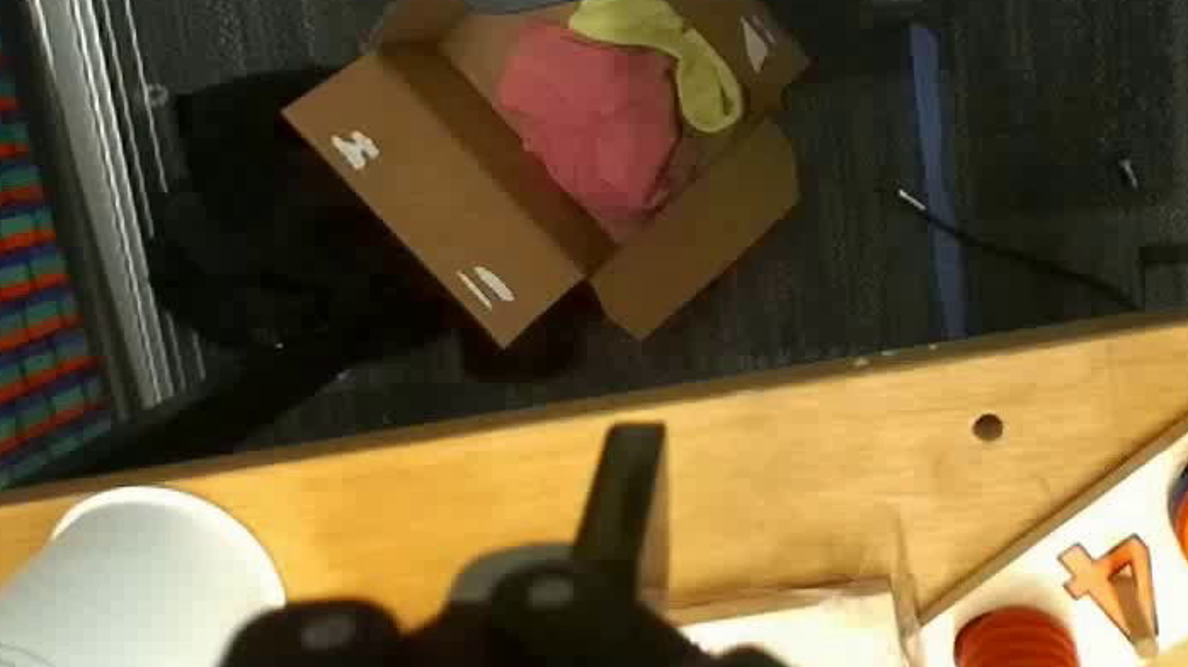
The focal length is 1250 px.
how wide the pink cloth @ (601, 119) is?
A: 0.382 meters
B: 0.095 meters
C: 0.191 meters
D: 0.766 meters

C

